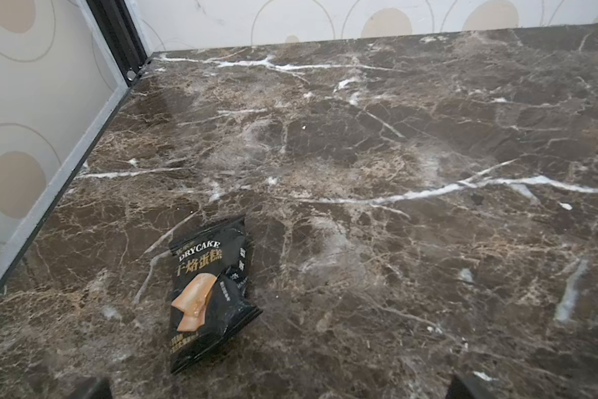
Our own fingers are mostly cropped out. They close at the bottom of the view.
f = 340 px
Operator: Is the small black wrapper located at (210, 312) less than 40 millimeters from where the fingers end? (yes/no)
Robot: no
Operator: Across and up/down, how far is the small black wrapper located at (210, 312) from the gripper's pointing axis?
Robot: left by 35 millimeters, then down by 36 millimeters
